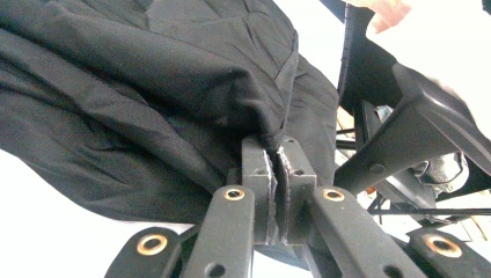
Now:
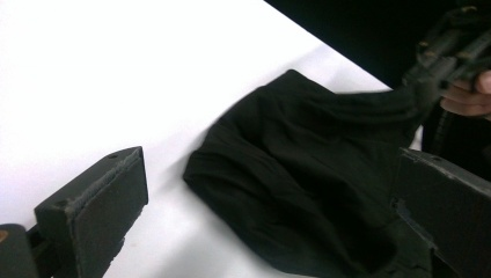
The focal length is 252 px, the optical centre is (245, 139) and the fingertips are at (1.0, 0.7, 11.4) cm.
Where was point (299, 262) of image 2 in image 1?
[138, 204]
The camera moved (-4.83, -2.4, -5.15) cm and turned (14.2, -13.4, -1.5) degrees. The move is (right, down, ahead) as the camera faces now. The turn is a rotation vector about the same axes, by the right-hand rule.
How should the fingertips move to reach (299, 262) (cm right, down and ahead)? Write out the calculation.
Match in image 1: (138, 204)
Lens distortion: small
Without the rotation = (138, 204) rotated by (-14.2, 13.4, 1.5) degrees = (193, 267)
Disparity in x = 193 - 299 = -106 px
Pixels from centre = 193 - 245 = -52 px
Depth = (focal length * move right - pixels from centre * move ahead) / disparity = (252 * (-4.83) - (-52) * (-5.15)) / (-106) = (-1217.16 - 267.8) / (-106) = -1484.96 / (-106) = 14.0 cm
Right of the camera = (x - centre x) * depth / focal length = (299 - 245) * 14.0 / 252 = 3.0 cm
Down from the camera = (y - centre y) * depth / focal length = (262 - 139) * 14.0 / 252 = 6.8 cm
From the fingertips = (right, down, depth) - fingertips = (3.0, 6.8, 14.0) - (1.0, 0.7, 11.4) = (2.0, 6.1, 2.6) cm
Would the fingertips close on that exact spot? no
